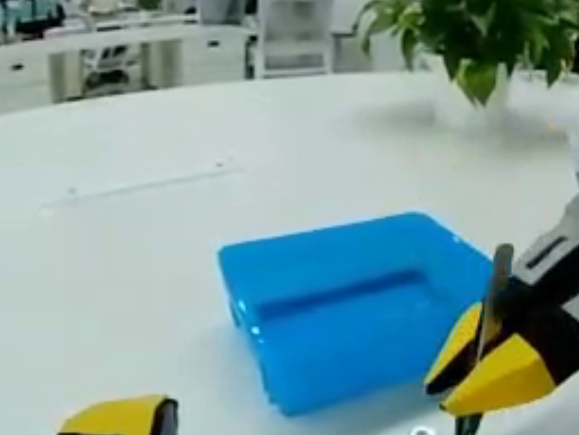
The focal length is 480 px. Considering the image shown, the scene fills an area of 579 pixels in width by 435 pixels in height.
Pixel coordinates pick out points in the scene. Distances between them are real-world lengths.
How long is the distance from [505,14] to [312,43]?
2400 mm

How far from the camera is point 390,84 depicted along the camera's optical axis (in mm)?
1130

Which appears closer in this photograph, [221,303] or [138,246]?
[221,303]

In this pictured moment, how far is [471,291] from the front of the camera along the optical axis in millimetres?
316

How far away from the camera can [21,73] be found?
7.372ft

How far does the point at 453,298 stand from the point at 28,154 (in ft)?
2.211

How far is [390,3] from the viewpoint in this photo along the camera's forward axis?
76.5cm

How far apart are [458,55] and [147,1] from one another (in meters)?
5.096

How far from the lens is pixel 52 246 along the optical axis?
0.436 meters

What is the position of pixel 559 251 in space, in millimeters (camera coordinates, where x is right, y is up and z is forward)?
(130, -19, 204)

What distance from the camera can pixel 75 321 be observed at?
33.8cm

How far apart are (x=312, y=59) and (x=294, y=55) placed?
12.5 cm

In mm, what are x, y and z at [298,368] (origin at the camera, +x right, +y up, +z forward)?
(2, -78, 240)

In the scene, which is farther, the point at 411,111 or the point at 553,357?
the point at 411,111

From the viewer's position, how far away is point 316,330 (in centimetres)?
32.5

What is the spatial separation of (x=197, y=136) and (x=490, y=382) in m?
0.650

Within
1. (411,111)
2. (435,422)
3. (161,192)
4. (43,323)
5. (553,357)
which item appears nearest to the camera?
(553,357)

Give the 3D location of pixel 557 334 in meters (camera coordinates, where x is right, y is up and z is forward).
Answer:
(0.107, -0.051, 0.169)

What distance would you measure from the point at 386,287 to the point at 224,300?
0.421 feet

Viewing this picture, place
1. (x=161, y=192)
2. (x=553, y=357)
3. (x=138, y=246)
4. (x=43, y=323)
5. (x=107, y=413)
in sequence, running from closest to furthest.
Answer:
(x=107, y=413)
(x=553, y=357)
(x=43, y=323)
(x=138, y=246)
(x=161, y=192)

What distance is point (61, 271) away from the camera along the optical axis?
399 millimetres

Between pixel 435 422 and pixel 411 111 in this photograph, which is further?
pixel 411 111

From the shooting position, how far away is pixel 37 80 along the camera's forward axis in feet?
7.571
